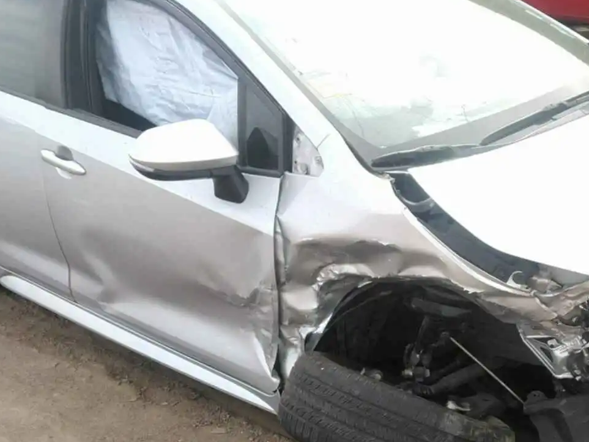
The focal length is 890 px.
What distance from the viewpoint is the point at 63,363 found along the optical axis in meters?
4.02

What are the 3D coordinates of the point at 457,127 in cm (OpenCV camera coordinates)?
(52, -30, 285)

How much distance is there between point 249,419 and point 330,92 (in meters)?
1.35

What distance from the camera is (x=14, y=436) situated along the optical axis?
3.50m

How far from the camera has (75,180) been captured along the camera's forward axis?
338 cm

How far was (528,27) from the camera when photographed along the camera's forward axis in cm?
366

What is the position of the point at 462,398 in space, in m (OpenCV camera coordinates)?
(0.54, 0.57, 2.80)

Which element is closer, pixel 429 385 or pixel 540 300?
pixel 540 300

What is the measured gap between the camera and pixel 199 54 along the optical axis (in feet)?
10.1

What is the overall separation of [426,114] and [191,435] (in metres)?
1.49

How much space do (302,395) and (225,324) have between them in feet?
1.56

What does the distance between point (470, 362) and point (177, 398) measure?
132 centimetres

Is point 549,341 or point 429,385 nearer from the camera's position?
point 549,341

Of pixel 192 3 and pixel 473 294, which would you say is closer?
pixel 473 294

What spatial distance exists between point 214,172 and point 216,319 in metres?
0.58

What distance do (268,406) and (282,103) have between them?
1010mm

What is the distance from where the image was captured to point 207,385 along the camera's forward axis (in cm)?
334

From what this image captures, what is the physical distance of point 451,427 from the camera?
8.07ft

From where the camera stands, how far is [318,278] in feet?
8.90

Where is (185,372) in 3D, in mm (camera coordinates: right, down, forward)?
(-393, 551, 3264)

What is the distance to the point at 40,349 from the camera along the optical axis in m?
4.16
